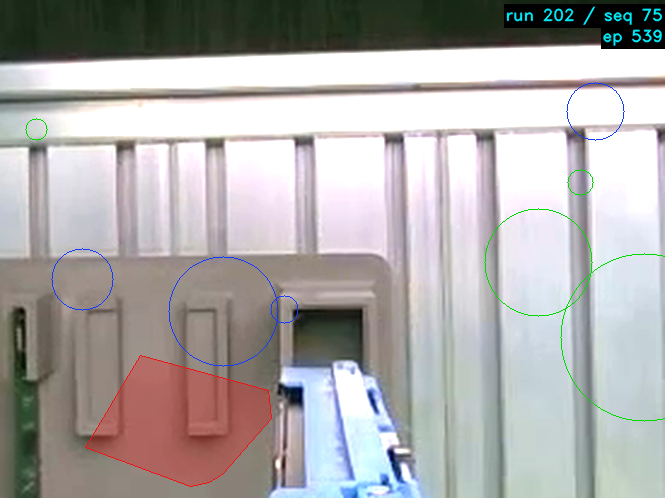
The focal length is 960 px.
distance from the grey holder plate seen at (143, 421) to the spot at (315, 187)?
approximately 126mm
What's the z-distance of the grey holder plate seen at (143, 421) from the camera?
approximately 417mm
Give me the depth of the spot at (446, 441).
approximately 430mm
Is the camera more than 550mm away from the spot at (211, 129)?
no
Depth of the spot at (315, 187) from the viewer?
approximately 423mm
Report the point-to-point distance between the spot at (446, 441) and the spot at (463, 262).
approximately 79mm
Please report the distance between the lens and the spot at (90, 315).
approximately 410mm
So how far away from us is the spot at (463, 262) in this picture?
approximately 425mm
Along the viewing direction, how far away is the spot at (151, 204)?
approximately 420mm
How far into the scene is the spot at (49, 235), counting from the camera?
approximately 420mm
